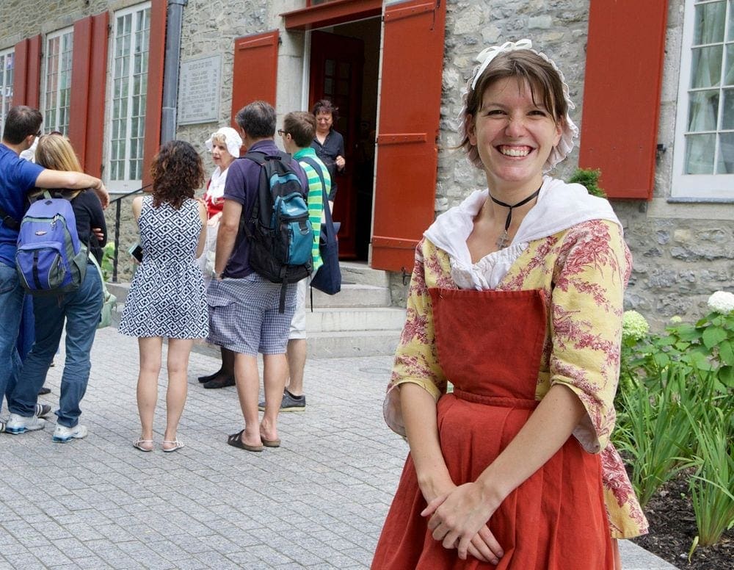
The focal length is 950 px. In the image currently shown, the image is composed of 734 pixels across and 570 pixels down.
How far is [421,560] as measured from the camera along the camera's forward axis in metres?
1.75

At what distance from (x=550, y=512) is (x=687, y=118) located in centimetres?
573

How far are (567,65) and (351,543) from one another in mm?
5089

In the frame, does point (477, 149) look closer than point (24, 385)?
Yes

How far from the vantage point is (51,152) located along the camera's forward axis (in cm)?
486

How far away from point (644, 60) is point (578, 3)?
969mm

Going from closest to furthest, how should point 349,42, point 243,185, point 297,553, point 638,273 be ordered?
point 297,553, point 243,185, point 638,273, point 349,42

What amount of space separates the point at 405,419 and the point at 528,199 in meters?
0.50

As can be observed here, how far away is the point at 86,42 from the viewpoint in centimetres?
1434

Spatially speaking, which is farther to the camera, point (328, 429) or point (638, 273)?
point (638, 273)

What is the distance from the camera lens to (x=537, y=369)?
1.72 metres

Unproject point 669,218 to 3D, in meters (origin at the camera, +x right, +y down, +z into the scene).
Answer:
(2.20, -0.48, 6.89)

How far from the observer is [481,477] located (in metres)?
1.68

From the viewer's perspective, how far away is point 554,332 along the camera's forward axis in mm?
1681

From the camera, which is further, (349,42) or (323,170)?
(349,42)

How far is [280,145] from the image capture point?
35.8ft

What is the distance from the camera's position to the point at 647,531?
1.87 m

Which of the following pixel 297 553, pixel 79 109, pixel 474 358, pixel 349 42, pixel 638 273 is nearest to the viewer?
pixel 474 358

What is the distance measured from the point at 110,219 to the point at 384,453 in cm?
1023

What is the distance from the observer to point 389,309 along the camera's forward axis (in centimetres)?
902

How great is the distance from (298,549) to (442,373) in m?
1.92

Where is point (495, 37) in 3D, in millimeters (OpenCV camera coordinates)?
(1121, -2168, 8305)

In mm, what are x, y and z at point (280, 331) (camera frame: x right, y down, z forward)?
(-464, 248, 5059)
